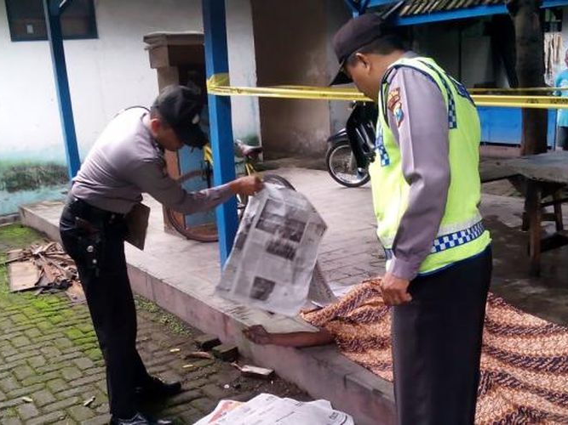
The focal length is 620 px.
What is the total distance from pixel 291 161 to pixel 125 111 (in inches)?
345

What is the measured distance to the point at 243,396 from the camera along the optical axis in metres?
3.52

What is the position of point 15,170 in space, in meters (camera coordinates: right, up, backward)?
(-3.68, 0.58, -8.52)

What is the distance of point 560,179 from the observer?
13.5 ft

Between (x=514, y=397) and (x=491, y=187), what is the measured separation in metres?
5.79

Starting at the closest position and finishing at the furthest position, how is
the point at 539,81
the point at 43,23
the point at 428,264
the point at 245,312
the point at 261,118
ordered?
the point at 428,264 → the point at 245,312 → the point at 539,81 → the point at 43,23 → the point at 261,118

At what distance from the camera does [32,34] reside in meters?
8.35

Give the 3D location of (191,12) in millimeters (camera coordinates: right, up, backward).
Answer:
(-1398, 3021, -9370)

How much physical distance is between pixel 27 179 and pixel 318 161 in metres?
5.24

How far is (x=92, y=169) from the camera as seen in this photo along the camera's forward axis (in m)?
3.01

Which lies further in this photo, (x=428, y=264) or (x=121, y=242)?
(x=121, y=242)

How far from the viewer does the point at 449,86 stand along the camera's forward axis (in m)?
1.91

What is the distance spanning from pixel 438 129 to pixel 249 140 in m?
8.35

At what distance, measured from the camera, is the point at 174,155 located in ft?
20.4

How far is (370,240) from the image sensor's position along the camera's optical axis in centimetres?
569

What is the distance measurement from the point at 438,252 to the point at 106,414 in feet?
7.66

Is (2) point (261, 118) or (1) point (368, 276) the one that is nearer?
(1) point (368, 276)

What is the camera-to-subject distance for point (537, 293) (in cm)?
412

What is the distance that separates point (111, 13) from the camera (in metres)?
8.87

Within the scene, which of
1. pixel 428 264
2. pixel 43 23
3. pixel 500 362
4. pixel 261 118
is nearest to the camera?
pixel 428 264

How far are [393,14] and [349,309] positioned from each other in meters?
7.42

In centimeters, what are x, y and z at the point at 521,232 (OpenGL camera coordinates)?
(212, -18, -557)

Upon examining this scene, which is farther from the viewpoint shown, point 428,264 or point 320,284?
point 320,284
